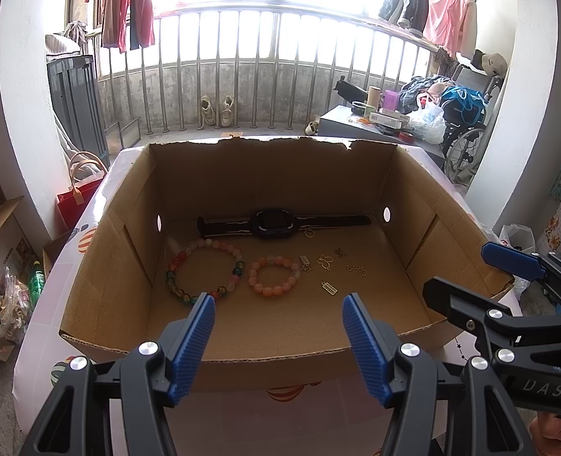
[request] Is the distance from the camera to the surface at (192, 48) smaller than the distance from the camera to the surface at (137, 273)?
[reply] no
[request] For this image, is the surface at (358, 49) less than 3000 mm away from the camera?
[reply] yes
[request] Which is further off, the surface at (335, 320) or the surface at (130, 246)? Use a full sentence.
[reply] Ranking the surface at (335, 320) and the surface at (130, 246) by depth, the farther comes out as the surface at (335, 320).
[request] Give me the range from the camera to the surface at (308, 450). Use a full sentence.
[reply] The z-distance from the camera to the surface at (308, 450) is 135 mm.
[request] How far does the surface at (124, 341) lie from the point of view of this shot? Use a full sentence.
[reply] Relative to the camera, the surface at (124, 341) sits at a depth of 155 mm.
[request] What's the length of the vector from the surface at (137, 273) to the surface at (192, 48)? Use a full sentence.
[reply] The surface at (137, 273) and the surface at (192, 48) sit about 1929 mm from each other.
